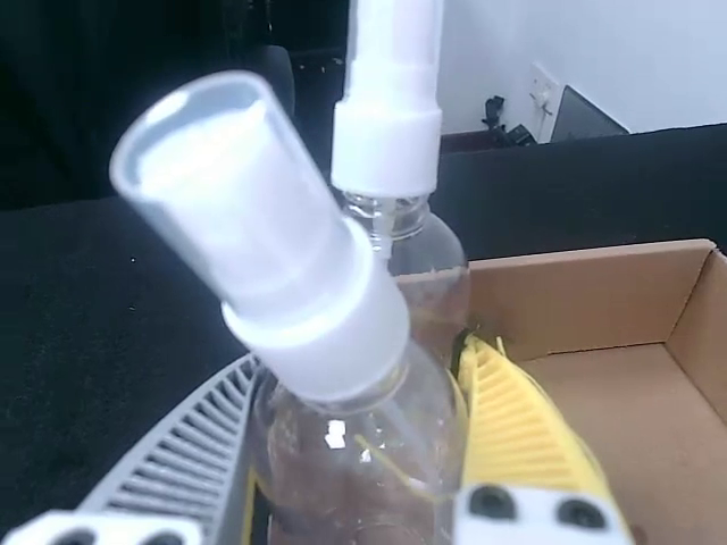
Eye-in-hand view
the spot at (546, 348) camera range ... 8.1 in
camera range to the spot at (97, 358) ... 9.3 in
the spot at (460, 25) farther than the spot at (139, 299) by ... 51.8 in
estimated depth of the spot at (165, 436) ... 3.6 in
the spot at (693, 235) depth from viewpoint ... 11.1 in
